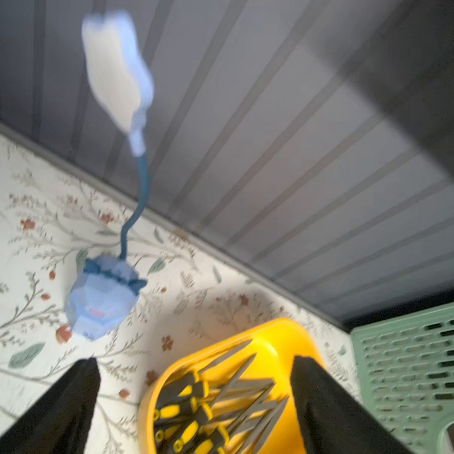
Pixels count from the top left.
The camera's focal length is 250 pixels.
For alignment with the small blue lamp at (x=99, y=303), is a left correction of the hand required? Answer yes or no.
Yes

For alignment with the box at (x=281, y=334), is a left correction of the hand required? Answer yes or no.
No

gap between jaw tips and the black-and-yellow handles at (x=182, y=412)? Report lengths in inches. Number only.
8.7

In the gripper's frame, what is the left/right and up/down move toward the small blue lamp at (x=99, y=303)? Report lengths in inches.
left by 3.0; down by 2.3

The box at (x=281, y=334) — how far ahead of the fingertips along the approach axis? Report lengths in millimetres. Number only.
183

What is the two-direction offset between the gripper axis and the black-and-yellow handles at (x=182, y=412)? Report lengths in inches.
left by 0.3; down by 7.8

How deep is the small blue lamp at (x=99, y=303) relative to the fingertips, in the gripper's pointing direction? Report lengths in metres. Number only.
0.098

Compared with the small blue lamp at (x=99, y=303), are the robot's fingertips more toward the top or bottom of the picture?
Bottom

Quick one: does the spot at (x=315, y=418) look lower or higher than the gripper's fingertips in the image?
Lower

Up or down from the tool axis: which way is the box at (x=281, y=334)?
down

